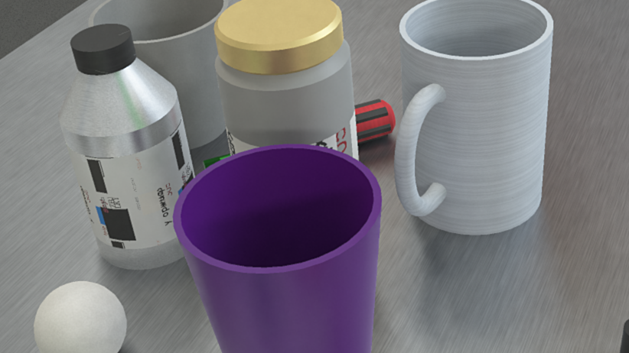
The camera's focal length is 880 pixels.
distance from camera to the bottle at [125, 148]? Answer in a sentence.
I'd estimate 43.5 centimeters.

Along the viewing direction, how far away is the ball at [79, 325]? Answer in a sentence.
The ball at [79, 325] sits about 39.8 centimeters away.

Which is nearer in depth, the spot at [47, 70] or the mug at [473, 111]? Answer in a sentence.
Pretty sure it's the mug at [473, 111].

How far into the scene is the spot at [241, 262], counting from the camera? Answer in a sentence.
I'd estimate 37.8 centimeters.

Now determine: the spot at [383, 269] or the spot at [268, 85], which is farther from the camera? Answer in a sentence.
The farther one is the spot at [383, 269].

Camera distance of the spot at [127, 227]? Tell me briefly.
46.3 centimeters.

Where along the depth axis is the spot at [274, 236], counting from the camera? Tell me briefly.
Looks like 38.1 centimeters.

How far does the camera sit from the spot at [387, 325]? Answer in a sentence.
It's 43.1 centimeters away.

